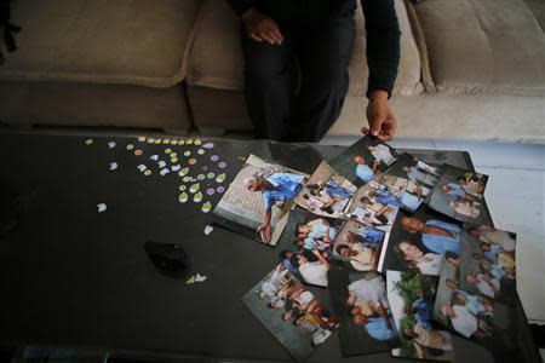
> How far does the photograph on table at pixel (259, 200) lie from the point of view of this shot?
Roughly 0.89 m.
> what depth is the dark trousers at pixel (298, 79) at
Roughly 1.25 m.
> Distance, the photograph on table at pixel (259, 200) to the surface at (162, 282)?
Roughly 0.26 m.
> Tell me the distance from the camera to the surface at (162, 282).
Roughly 0.77 m.
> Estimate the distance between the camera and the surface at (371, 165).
Roughly 0.95 m.
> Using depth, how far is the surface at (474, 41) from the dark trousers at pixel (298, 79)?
Roughly 0.53 m.
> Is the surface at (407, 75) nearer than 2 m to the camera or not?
Yes.
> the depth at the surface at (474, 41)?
Roughly 1.22 m.
